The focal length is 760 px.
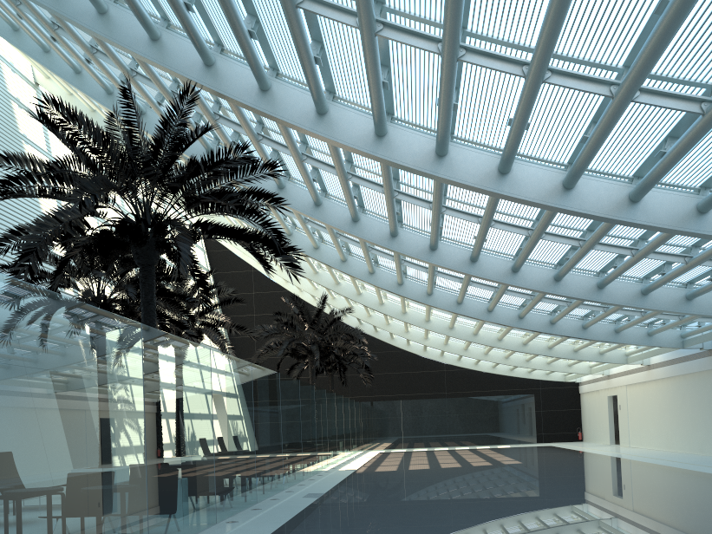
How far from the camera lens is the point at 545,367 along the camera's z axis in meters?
34.6

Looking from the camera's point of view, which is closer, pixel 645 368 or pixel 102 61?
pixel 102 61

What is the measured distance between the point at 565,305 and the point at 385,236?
5.72 meters

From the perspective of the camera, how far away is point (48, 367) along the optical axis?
6281mm

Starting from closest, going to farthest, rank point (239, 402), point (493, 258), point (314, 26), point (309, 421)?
point (314, 26) → point (239, 402) → point (493, 258) → point (309, 421)

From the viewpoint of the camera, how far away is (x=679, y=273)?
1468 centimetres

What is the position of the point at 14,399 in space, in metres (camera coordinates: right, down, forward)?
(-2.62, 1.01, 5.69)

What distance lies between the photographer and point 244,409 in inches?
519

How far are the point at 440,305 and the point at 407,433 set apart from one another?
18007mm

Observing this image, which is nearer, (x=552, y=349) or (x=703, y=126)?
(x=703, y=126)

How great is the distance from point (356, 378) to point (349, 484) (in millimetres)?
23887

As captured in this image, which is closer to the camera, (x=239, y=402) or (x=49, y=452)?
(x=49, y=452)

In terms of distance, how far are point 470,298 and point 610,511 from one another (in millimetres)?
12882

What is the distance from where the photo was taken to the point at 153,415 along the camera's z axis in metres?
8.63

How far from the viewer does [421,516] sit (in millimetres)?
11120

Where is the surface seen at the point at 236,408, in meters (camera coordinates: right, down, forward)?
(-2.04, 2.39, 12.62)

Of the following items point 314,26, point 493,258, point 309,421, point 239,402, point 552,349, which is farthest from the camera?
point 552,349

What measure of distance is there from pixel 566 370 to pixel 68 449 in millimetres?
30752

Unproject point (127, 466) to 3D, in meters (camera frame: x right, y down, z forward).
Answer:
(-2.41, 2.08, 7.70)

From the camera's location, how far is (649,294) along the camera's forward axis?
1696 centimetres

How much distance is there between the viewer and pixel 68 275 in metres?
16.6

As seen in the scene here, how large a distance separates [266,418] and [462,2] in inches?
380

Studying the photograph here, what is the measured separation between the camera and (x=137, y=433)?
8086 millimetres
